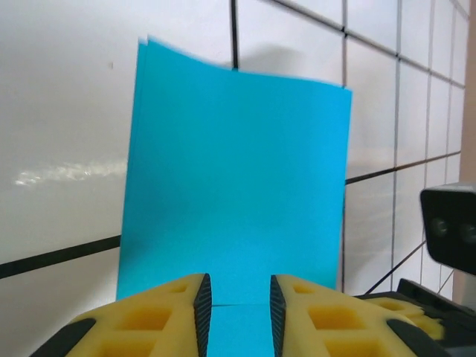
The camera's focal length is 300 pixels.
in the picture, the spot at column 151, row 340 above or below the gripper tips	below
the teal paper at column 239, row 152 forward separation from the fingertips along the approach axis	4.9 cm
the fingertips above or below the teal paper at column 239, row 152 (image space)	below
